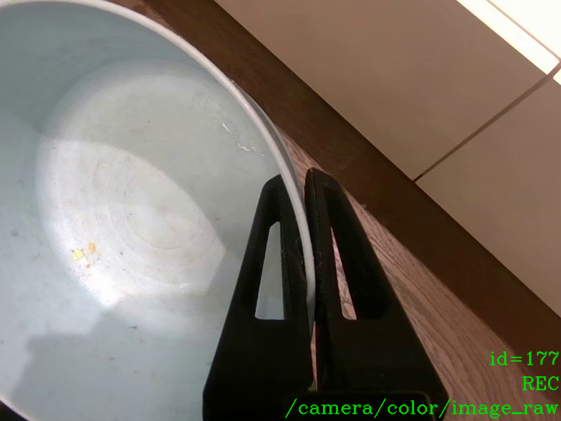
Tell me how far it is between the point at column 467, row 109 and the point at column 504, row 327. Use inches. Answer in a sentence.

The vector from the point at column 467, row 109 to the point at column 504, row 327 has a length of 17.2 inches.

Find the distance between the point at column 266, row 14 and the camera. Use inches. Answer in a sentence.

The distance between the lens and the point at column 266, row 14 is 23.5 inches.

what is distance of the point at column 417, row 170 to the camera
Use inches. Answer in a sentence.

As far as I can tell, the point at column 417, row 170 is 23.6 inches from the camera.

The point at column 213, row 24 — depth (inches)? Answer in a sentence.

Along the camera's viewing axis, the point at column 213, row 24 is 31.5 inches out.

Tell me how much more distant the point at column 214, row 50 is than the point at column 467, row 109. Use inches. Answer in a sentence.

Along the optical axis, the point at column 214, row 50 lies beyond the point at column 467, row 109 by 14.0 inches.

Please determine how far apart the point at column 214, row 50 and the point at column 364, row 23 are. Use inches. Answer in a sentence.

The straight-line distance between the point at column 214, row 50 and the point at column 364, row 23 is 16.1 inches.

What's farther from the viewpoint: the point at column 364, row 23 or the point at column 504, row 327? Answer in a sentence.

Comparing the point at column 504, row 327 and the point at column 364, row 23, the more distant object is the point at column 504, row 327.

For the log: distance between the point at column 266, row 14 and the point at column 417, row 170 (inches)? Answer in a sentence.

The real-world distance between the point at column 266, row 14 and the point at column 417, row 170 is approximately 11.9 inches.

